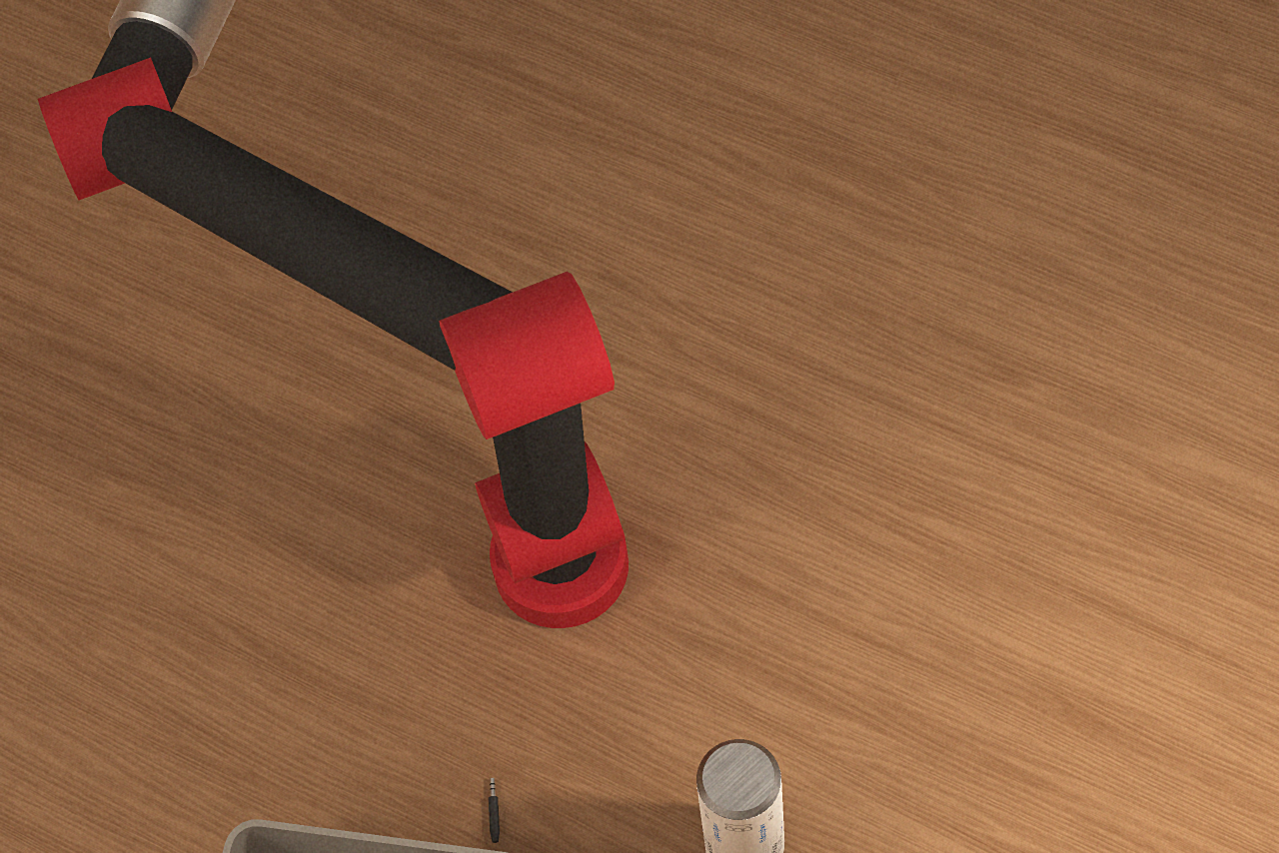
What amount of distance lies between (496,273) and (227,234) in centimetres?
36.3

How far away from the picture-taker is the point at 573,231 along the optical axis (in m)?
1.97

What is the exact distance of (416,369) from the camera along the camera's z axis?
1.92m

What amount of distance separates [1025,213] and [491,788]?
0.59 meters

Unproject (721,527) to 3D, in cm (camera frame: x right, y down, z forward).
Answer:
(5.9, 7.2, 184.3)

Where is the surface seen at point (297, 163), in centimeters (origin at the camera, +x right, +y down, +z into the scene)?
(-26.6, -20.5, 201.2)

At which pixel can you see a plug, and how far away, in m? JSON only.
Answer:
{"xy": [494, 812], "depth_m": 1.748}

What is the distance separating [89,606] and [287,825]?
0.27 metres

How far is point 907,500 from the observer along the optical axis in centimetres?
184.3

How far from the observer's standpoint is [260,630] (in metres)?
1.83

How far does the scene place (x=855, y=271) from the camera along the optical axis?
1934 millimetres

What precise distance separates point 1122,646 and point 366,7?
79.4 cm

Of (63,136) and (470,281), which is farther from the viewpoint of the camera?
(63,136)

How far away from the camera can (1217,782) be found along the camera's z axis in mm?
1732

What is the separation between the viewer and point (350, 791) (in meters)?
1.77

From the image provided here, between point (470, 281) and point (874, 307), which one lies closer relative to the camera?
point (470, 281)

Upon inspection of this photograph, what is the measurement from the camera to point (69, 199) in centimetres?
201.1

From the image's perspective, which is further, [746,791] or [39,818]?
[39,818]
